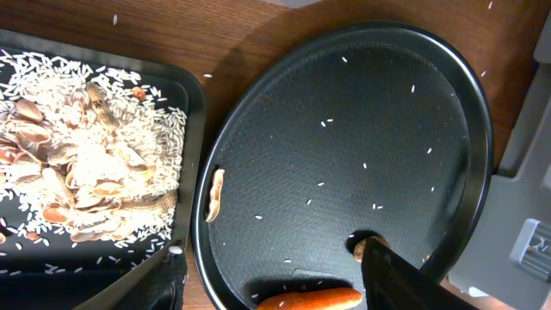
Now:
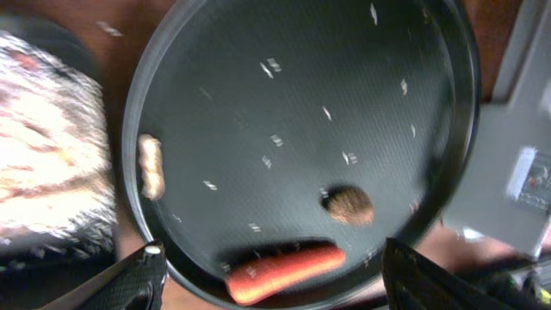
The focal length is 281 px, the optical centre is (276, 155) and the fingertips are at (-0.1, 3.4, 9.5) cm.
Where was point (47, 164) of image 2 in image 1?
[133, 180]
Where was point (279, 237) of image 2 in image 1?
[305, 273]
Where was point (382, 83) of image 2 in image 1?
[412, 146]
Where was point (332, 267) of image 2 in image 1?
[350, 307]
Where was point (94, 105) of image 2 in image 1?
[179, 134]
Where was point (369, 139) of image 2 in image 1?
[395, 195]
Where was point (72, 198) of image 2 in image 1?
[142, 213]
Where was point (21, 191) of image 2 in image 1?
[106, 201]
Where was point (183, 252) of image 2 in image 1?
[221, 275]
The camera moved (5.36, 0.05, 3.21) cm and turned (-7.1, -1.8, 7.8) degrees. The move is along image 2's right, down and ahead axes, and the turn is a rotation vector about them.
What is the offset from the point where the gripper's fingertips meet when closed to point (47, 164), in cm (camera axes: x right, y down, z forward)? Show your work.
In image 1: (133, 180)
Lens distortion: small
Corrected for the turn = (133, 180) rotated by (7.1, 1.8, -7.8) degrees = (147, 163)
Shift in x = 147 - 47 = 100 px
Pixels from centre = 147 - 276 = -129 px
Depth = (focal length × move right - pixels from centre × move ahead) / shift = (281 × 5.36 - (-129) × 3.21) / 100 = (1506.16 - (-414.09)) / 100 = 1920.25 / 100 = 19.2 cm
Right of the camera ≈ -15.9 cm
Down from the camera ≈ 0.6 cm
From the fingertips = (right, down, depth) - fingertips = (-15.9, 0.6, 19.2) - (-0.1, 3.4, 9.5) = (-15.8, -2.8, 9.7) cm
Would the fingertips close on that exact spot? no
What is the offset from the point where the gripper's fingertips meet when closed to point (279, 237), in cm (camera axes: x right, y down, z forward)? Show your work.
In image 1: (305, 273)
Lens distortion: small
Corrected for the turn = (305, 273) rotated by (7.1, 1.8, -7.8) degrees = (325, 229)
Shift in x = 325 - 279 = 46 px
Pixels from centre = 325 - 276 = 49 px
Depth = (focal length × move right - pixels from centre × move ahead) / shift = (281 × 5.36 - 49 × 3.21) / 46 = (1506.16 - 157.29) / 46 = 1348.87 / 46 = 29.3 cm
Right of the camera = (x - centre x) × depth / focal length = (279 - 276) × 29.3 / 281 = 0.3 cm
Down from the camera = (y - centre y) × depth / focal length = (237 - 155) × 29.3 / 281 = 8.6 cm
From the fingertips = (right, down, depth) - fingertips = (0.3, 8.6, 29.3) - (-0.1, 3.4, 9.5) = (0.4, 5.2, 19.8) cm
Would the fingertips close on that exact spot? no
